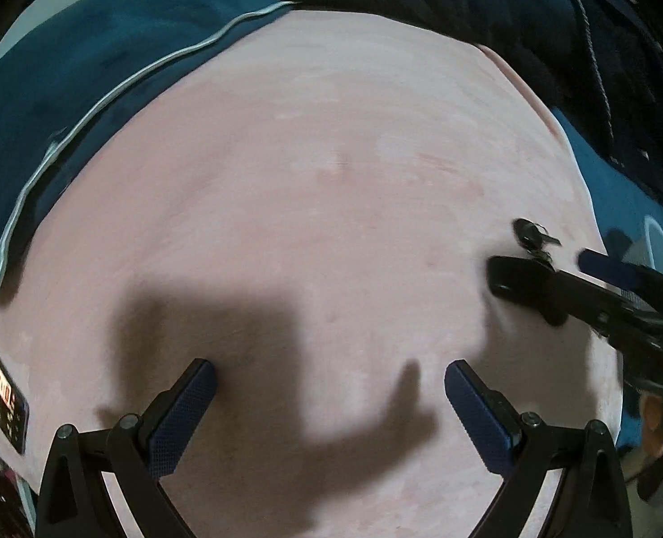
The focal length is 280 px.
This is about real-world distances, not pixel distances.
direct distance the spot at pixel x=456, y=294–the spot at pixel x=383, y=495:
4.2 in
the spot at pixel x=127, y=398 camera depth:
3.6 in
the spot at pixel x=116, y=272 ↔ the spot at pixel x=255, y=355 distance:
3.4 in
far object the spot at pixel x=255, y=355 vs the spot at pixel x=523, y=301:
The spot at pixel x=523, y=301
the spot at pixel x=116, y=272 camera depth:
4.3 in
